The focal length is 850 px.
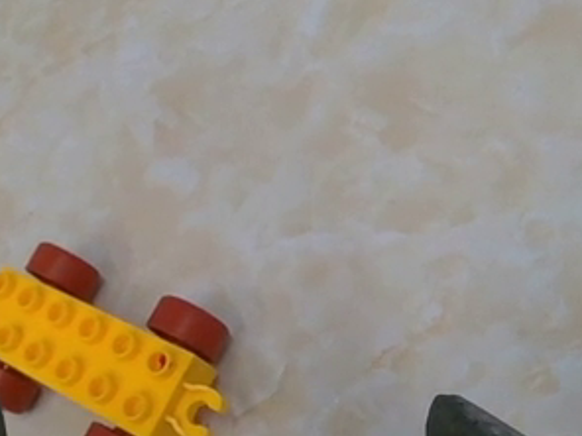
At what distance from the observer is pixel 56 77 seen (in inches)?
15.66

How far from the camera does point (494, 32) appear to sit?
1.051 ft

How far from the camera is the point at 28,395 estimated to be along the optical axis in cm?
30.8

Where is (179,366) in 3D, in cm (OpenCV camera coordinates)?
(-3.6, 4.8, 26.8)

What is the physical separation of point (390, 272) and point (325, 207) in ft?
0.121

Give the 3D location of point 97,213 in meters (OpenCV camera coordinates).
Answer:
(-0.081, -0.002, 0.349)

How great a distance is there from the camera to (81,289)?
0.315 metres

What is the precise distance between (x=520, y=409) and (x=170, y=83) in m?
0.202

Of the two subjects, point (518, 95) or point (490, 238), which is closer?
point (490, 238)

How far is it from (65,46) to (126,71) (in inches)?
1.75

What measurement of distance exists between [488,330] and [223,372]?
0.297 feet

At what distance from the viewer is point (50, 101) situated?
39.2cm

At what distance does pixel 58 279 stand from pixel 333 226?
0.337ft

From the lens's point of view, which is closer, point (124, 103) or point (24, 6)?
point (124, 103)

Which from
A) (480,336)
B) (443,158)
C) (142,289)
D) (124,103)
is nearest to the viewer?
(480,336)

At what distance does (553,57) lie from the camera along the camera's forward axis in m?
0.306

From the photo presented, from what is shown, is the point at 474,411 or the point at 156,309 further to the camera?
the point at 156,309

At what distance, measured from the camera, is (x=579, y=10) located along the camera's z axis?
0.311 m

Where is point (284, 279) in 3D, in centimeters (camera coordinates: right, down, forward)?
(-0.3, 2.2, 30.2)

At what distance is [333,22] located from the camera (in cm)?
35.0

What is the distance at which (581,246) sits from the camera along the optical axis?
0.886ft

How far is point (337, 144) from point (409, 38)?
5.0 centimetres

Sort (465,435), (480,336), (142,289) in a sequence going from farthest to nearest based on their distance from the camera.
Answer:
(142,289), (480,336), (465,435)
